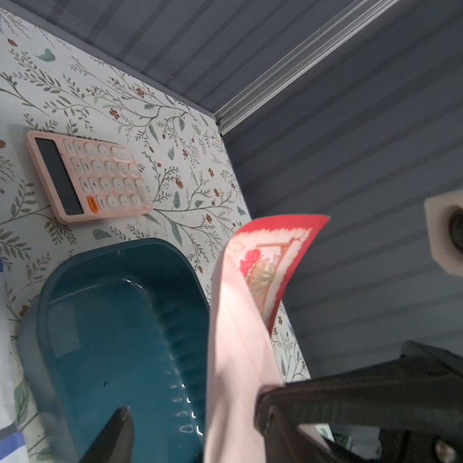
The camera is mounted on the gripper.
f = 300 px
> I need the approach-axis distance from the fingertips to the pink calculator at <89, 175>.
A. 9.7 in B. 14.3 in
A
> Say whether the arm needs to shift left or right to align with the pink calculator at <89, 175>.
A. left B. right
A
